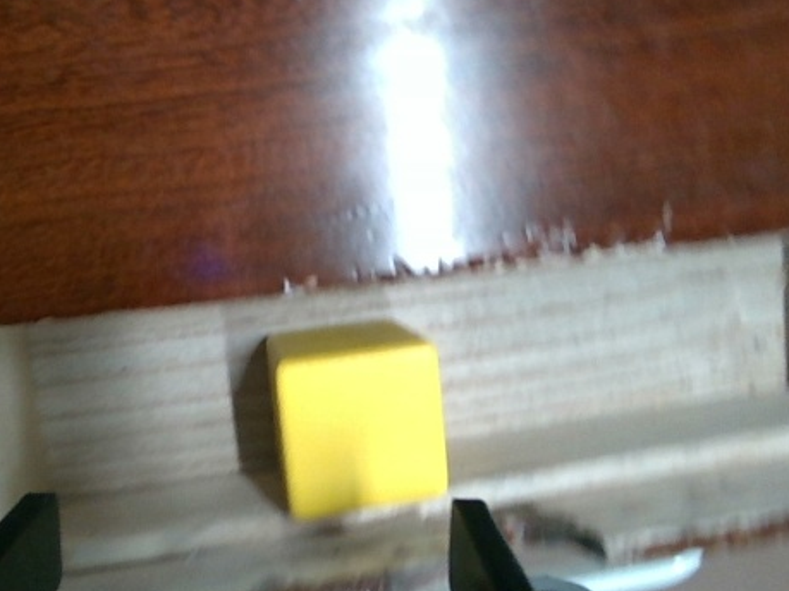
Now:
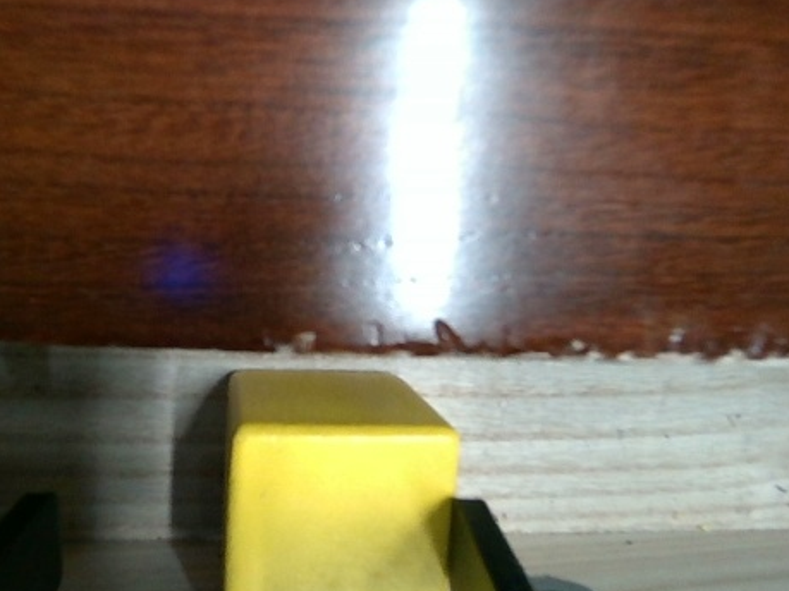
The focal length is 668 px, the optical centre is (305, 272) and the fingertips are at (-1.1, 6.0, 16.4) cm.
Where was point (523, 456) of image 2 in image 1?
[502, 368]
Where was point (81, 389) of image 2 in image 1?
[156, 365]
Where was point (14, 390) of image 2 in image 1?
[108, 374]
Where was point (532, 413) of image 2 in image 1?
[503, 333]
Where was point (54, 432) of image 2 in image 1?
[141, 401]
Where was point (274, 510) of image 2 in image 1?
[311, 418]
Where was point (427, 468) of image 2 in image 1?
[418, 373]
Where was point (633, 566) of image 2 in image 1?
[597, 439]
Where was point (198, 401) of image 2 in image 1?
[245, 361]
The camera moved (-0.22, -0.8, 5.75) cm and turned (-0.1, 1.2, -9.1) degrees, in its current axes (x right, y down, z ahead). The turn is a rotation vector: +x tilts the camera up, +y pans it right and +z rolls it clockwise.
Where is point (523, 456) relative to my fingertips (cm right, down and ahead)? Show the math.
Match in image 1: (502, 368)
Lens distortion: small
Without the rotation = (502, 368) rotated by (0.1, -1.2, 9.1) degrees = (469, 395)
Shift in y = 395 - 456 = -61 px
Pixels from centre = 395 - 272 = 123 px
Depth = (focal length · move down - pixels from centre · move ahead) / shift = (668 · (-0.8) - 123 · 5.75) / (-61) = (-534.4 - 707.25) / (-61) = -1241.65 / (-61) = 20.4 cm
Right of the camera = (x - centre x) · depth / focal length = (523 - 305) · 20.4 / 668 = 6.7 cm
Down from the camera = (y - centre y) · depth / focal length = (456 - 272) · 20.4 / 668 = 5.6 cm
From the fingertips = (right, down, depth) - fingertips = (6.7, 5.6, 20.4) - (-1.1, 6.0, 16.4) = (7.8, -0.4, 4.0) cm
Is that point where the fingertips would close? no
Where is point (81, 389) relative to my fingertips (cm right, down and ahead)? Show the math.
Match in image 1: (156, 365)
Lens distortion: small
Without the rotation = (156, 365) rotated by (0.1, -1.2, 9.1) degrees = (128, 338)
Shift in y = 338 - 389 = -51 px
Pixels from centre = 338 - 272 = 66 px
Depth = (focal length · move down - pixels from centre · move ahead) / shift = (668 · (-0.8) - 66 · 5.75) / (-51) = (-534.4 - 379.5) / (-51) = -913.9 / (-51) = 17.9 cm
Right of the camera = (x - centre x) · depth / focal length = (81 - 305) · 17.9 / 668 = -6.0 cm
Down from the camera = (y - centre y) · depth / focal length = (389 - 272) · 17.9 / 668 = 3.1 cm
From the fingertips = (right, down, depth) - fingertips = (-6.0, 3.1, 17.9) - (-1.1, 6.0, 16.4) = (-4.9, -2.9, 1.5) cm
Is that point where the fingertips would close? no
